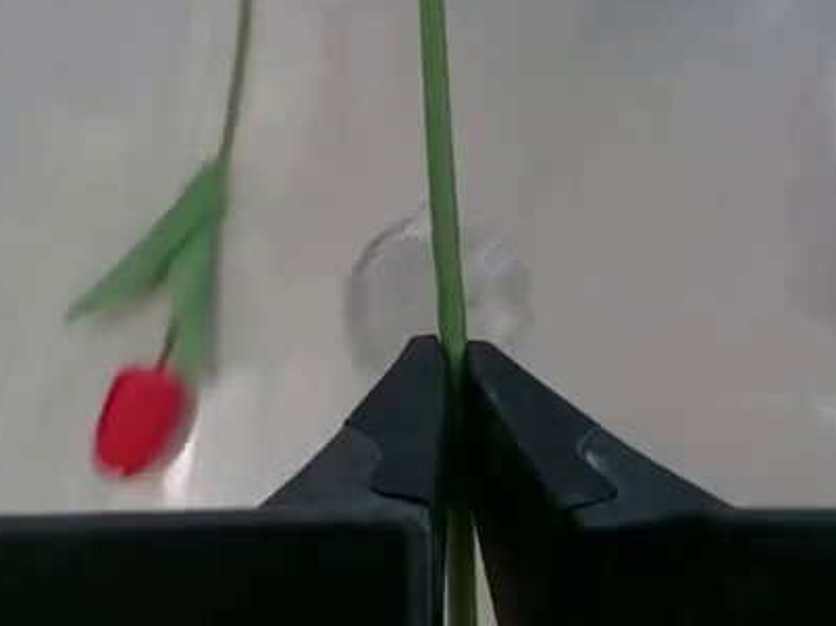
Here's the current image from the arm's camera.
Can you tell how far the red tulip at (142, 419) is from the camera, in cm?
Somewhere near 27.4cm.
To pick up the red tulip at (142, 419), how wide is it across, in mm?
Somewhere near 31mm.
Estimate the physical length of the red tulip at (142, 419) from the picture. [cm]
Around 4.5cm long.
